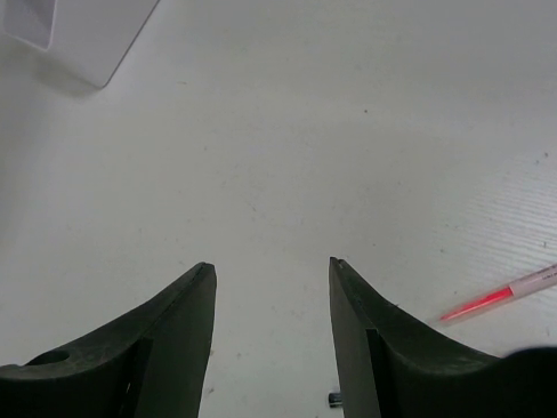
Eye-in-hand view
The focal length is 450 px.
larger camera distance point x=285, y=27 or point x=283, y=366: point x=285, y=27
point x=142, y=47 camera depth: 47.8 cm
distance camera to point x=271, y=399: 30.9 cm
